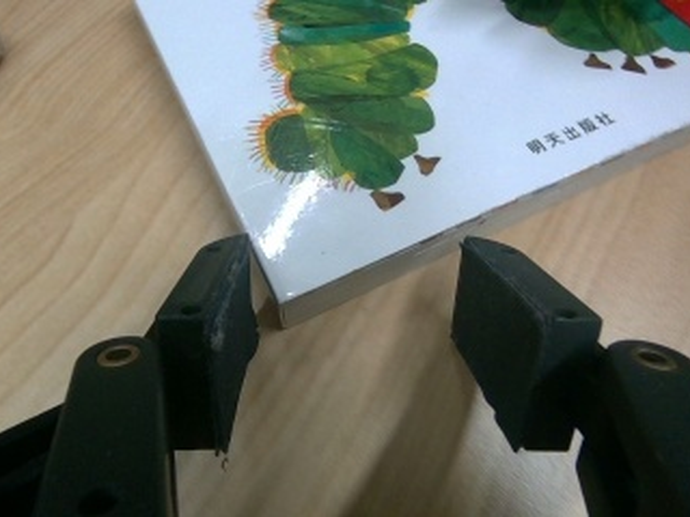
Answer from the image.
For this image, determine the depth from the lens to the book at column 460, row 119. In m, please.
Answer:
0.108 m
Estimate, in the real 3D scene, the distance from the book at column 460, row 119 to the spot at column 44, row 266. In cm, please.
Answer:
10.7 cm
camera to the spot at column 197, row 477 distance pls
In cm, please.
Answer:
9.3 cm
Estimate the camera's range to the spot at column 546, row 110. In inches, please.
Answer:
4.4 in
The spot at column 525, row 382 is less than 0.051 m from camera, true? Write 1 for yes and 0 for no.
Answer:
0
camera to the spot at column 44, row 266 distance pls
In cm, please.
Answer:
11.2 cm
